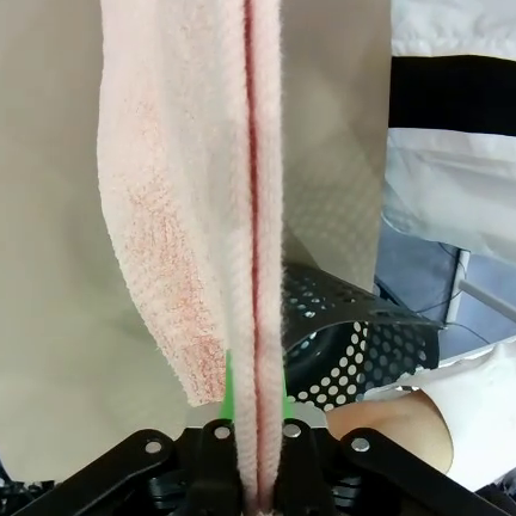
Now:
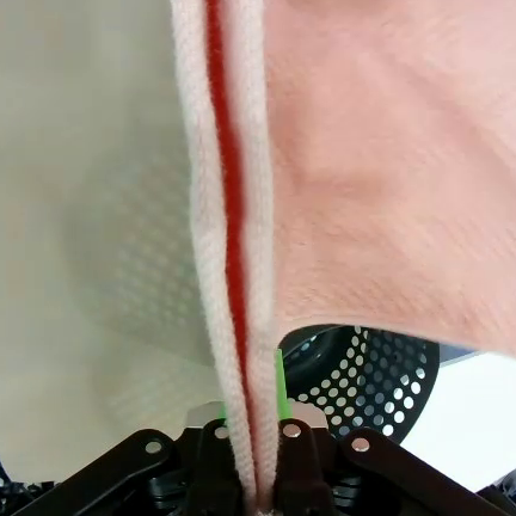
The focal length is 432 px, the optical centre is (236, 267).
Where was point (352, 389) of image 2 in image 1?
[352, 387]
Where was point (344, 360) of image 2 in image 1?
[344, 357]
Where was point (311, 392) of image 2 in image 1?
[310, 390]
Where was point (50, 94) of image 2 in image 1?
[50, 93]
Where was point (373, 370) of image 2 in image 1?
[372, 368]
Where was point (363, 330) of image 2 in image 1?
[363, 327]
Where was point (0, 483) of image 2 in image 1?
[1, 483]
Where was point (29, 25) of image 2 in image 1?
[29, 25]
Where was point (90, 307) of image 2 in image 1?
[90, 306]
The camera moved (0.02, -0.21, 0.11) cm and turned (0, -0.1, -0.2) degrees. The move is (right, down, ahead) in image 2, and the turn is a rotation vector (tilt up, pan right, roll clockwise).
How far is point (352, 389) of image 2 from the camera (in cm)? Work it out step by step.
In image 1: (352, 387)
Lens distortion: too large to triangulate
Estimated depth ≈ 57.7 cm
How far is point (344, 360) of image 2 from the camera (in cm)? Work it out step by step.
In image 1: (344, 357)
Lens distortion: small
Without the rotation = (344, 357) rotated by (0, 0.1, 0.2) degrees = (344, 357)
Disparity in y = 357 - 360 = -3 px, too small to triangulate
Estimated depth ≈ 60.8 cm
